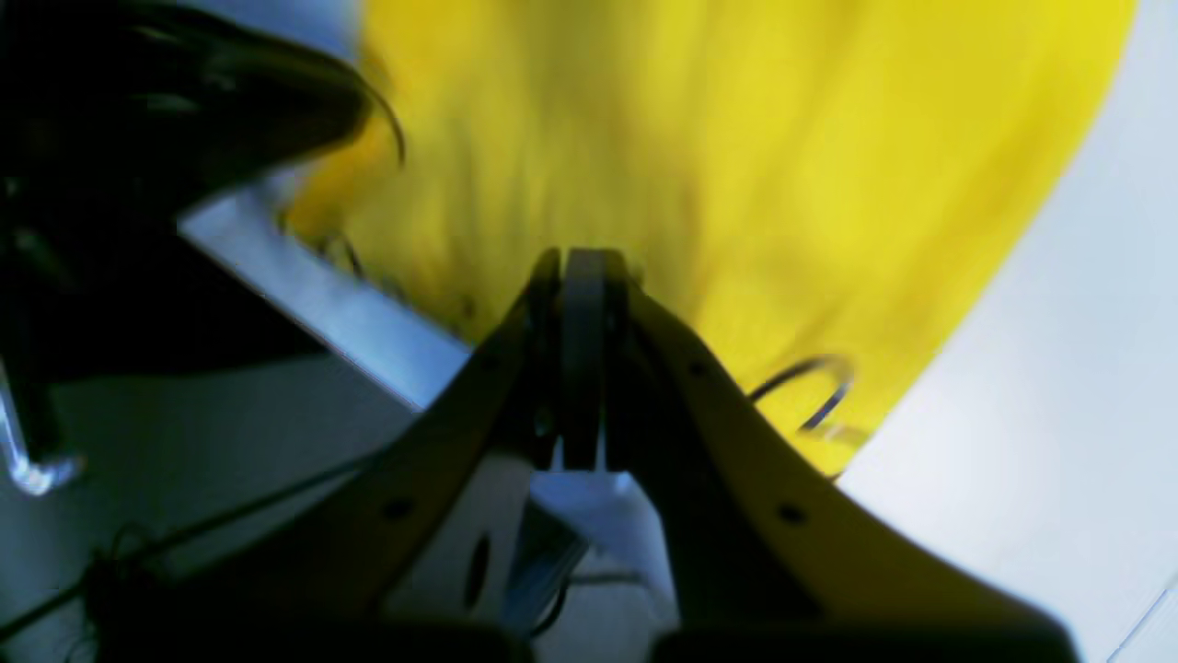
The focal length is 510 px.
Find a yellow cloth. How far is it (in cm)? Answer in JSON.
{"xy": [812, 150], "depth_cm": 15.4}
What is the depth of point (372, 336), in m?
0.22
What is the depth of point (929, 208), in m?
0.15
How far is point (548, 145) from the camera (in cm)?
18.0
